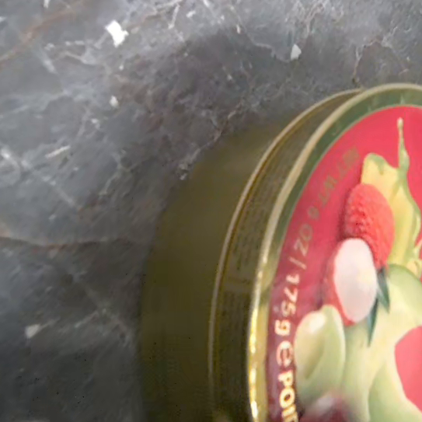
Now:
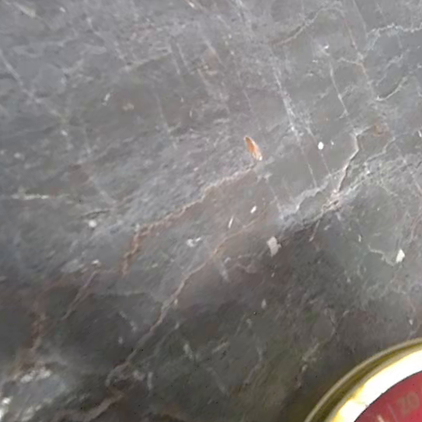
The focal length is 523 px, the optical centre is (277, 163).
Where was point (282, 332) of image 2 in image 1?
[145, 135]
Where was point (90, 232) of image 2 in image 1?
out of view
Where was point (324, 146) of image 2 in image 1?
out of view
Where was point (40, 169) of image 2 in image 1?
out of view
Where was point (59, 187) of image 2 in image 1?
out of view
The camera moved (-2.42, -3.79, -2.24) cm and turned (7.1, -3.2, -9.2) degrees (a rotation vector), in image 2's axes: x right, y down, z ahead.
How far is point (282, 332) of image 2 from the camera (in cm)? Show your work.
In image 1: (145, 135)
Lens distortion: small, but non-square pixels can throw off triangulation
Estimated depth: about 14.1 cm
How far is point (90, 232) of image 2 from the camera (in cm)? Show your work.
In image 1: out of view, so can't triangulate
Estimated depth: about 11.1 cm
